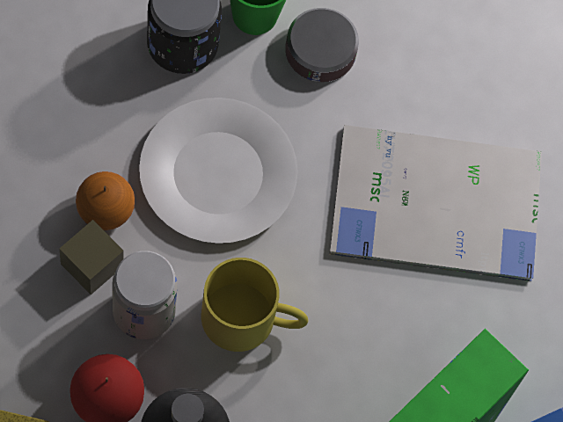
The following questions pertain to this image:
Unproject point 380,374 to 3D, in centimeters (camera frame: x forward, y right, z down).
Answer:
(211.3, 11.0, 18.2)

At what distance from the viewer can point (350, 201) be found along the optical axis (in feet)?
7.14

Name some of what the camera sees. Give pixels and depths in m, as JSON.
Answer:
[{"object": "can", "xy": [321, 45], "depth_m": 2.222}, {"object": "cube", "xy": [91, 257], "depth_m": 2.085}]

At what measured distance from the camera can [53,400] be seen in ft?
6.80

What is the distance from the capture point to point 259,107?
2.22 m

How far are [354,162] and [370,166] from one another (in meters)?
0.02

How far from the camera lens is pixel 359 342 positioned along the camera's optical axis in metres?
2.12

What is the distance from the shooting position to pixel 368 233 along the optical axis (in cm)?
216.3

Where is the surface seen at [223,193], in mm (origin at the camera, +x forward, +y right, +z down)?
(2175, -66, -20)

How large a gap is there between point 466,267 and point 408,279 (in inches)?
2.65

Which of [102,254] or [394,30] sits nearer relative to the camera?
[102,254]

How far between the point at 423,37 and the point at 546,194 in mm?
244

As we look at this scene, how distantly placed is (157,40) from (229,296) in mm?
308

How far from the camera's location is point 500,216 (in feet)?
7.16

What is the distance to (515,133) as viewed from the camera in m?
2.24

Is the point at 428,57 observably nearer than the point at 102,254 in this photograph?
No

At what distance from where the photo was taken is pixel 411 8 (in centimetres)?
228.9
